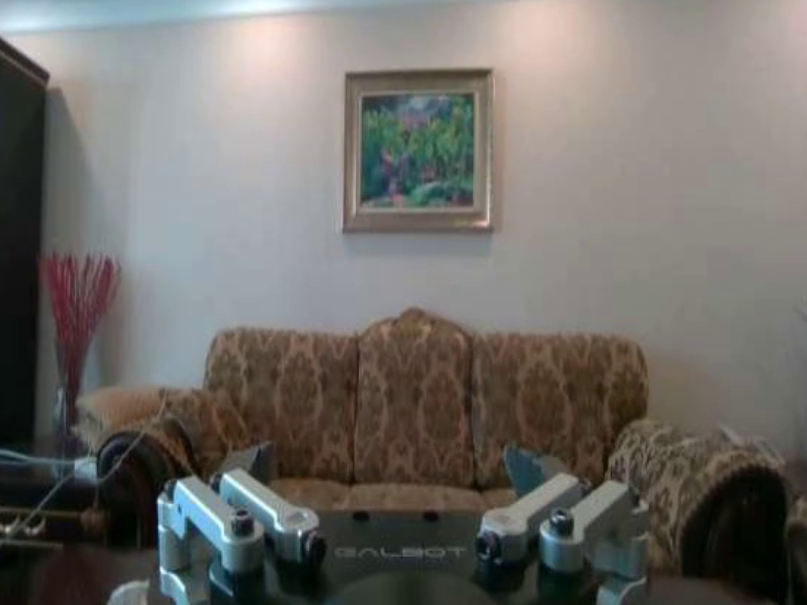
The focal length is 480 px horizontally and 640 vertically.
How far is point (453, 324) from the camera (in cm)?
235.4
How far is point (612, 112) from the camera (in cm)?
240.5
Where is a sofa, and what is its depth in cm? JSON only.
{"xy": [422, 394], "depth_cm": 213.2}
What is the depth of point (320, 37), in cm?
261.9
